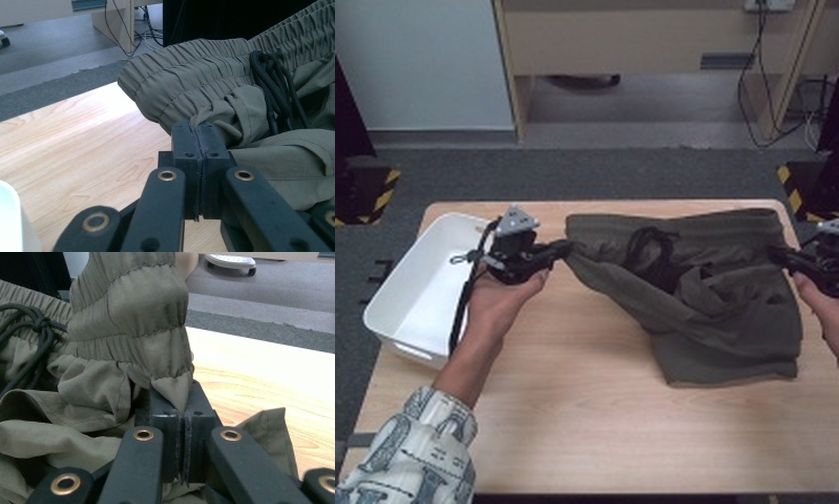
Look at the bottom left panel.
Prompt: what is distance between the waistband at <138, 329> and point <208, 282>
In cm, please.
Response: 189.1

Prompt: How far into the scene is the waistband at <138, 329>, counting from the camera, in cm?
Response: 8.7

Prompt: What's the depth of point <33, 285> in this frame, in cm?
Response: 157.3

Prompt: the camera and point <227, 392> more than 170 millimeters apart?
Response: Yep.

